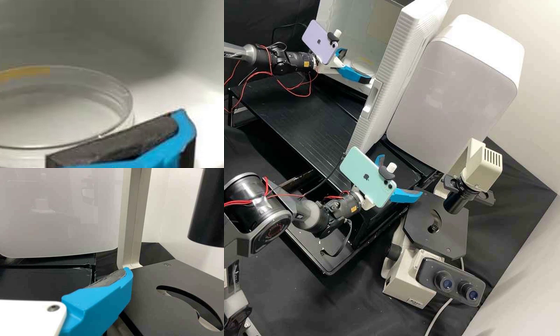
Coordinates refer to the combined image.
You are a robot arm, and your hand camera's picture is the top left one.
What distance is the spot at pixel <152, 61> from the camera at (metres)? 0.309m.
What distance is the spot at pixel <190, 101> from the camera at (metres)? 0.249m.
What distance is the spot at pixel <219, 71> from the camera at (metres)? 0.256m.
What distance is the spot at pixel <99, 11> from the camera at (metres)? 0.372m.
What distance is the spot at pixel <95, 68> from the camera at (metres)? 0.301m.
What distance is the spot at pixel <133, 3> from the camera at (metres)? 0.325m.
